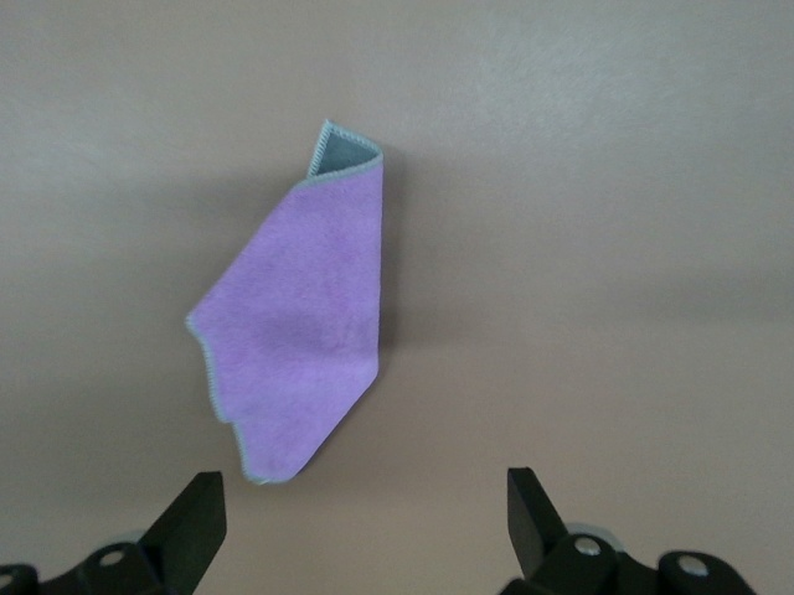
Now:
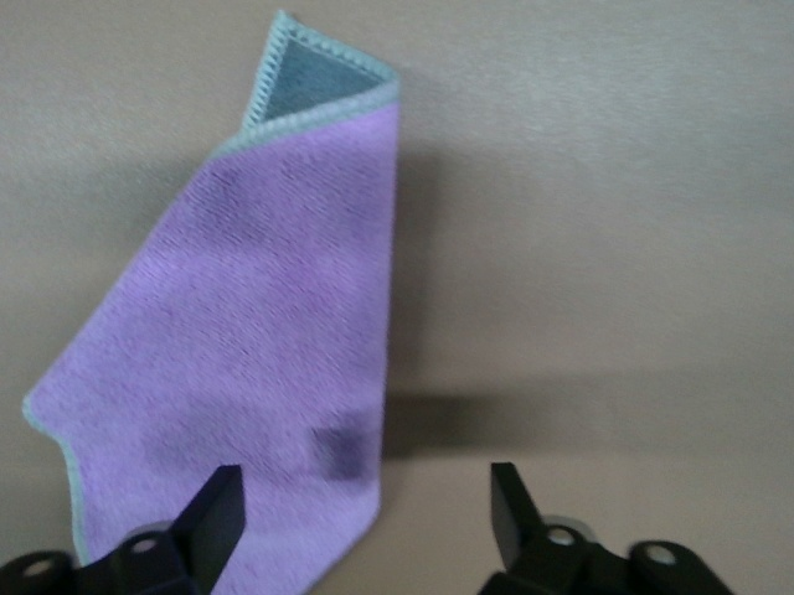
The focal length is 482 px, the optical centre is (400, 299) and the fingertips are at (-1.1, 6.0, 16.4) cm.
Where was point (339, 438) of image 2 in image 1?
[358, 326]
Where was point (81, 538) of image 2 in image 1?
[215, 395]
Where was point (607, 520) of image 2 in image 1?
[515, 378]
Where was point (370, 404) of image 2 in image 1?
[373, 307]
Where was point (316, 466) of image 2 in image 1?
[346, 342]
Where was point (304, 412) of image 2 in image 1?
[340, 314]
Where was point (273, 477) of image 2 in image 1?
[323, 351]
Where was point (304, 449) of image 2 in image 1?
[339, 334]
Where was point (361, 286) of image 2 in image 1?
[367, 248]
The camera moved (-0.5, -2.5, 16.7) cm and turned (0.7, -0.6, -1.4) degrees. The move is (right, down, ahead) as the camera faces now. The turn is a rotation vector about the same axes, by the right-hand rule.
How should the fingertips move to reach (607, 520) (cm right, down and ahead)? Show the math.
Same point in image 1: (515, 378)
Lens distortion: small
Without the rotation = (515, 378) rotated by (-0.7, 0.6, 1.4) degrees = (519, 387)
Shift in y = 387 - 520 = -133 px
Pixels from centre = 387 - 299 = 88 px
Depth = (focal length × move down - pixels from centre × move ahead) / shift = (482 × (-2.5) - 88 × 16.7) / (-133) = (-1205 - 1469.6) / (-133) = -2674.6 / (-133) = 20.1 cm
Right of the camera = (x - centre x) × depth / focal length = (607 - 400) × 20.1 / 482 = 8.6 cm
Down from the camera = (y - centre y) × depth / focal length = (520 - 299) × 20.1 / 482 = 9.2 cm
Offset = (right, down, depth) - fingertips = (8.6, 9.2, 20.1) - (-1.1, 6.0, 16.4) = (9.7, 3.2, 3.7) cm
Would closing now pinch that exact spot? no
